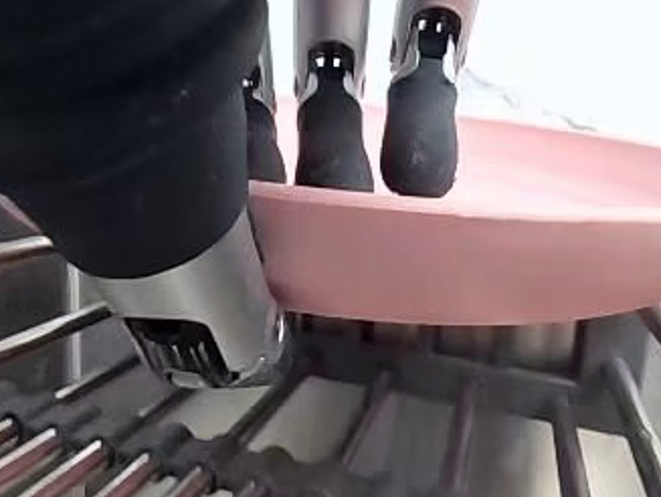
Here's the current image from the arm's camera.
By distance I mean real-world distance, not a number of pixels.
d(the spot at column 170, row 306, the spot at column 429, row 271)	40 mm
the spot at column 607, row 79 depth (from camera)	344 mm
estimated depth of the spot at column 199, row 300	85 mm
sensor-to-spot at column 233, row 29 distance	59 mm
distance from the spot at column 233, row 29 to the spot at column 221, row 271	36 mm
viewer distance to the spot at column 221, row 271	85 mm
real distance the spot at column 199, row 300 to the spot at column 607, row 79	322 mm
